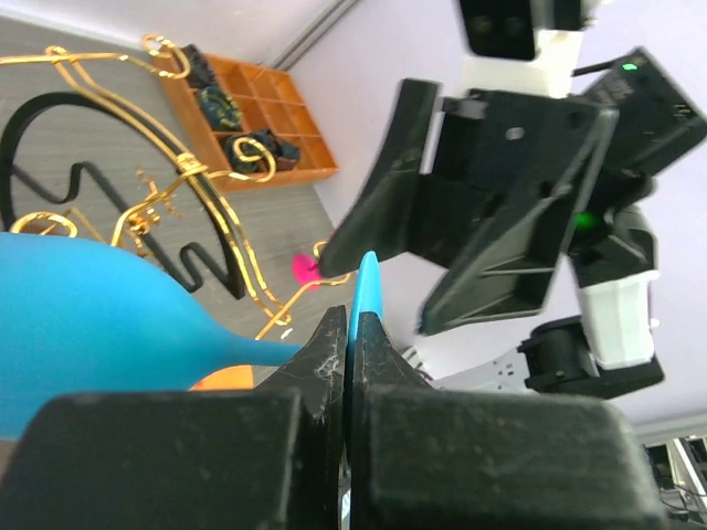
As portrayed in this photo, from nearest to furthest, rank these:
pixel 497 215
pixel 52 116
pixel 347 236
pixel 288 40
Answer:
pixel 497 215 → pixel 347 236 → pixel 52 116 → pixel 288 40

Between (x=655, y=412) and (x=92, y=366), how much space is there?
0.929m

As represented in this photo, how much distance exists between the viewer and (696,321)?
2.353 feet

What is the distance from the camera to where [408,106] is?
0.751 ft

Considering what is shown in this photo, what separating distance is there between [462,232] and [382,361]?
158 millimetres

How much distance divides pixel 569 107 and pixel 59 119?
634mm

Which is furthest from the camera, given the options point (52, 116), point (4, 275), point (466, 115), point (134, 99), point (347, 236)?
point (134, 99)

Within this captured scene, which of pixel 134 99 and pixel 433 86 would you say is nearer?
pixel 433 86

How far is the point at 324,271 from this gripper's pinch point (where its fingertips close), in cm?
6.0

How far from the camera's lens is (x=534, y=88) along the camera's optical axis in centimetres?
21.5

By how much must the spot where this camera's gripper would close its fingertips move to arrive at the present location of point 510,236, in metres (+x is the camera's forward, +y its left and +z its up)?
(0.039, -0.071, 0.030)

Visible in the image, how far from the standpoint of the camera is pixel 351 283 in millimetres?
930

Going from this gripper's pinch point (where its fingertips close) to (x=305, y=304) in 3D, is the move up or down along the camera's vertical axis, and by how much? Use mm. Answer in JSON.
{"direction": "down", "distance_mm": 52}

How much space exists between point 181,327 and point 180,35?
0.826 m

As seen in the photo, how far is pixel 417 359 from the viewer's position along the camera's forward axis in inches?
39.03

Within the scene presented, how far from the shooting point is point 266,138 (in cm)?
77.0

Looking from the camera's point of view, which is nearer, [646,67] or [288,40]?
[646,67]

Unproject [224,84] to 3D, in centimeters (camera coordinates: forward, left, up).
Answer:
(87.4, 26.2, 37.1)

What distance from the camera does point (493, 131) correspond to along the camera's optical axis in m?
0.218

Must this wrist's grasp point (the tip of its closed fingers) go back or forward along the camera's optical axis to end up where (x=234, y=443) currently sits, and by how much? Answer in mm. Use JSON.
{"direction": "back", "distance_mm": 118}

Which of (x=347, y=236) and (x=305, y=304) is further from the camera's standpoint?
(x=305, y=304)

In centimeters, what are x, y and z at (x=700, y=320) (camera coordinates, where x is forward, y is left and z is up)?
(71.4, -58.1, -9.1)

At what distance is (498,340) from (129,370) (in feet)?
2.808

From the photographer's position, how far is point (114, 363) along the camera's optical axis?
138 millimetres

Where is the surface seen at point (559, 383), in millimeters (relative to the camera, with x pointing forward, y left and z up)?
(490, -236, -134)

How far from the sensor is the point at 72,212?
20.71 inches
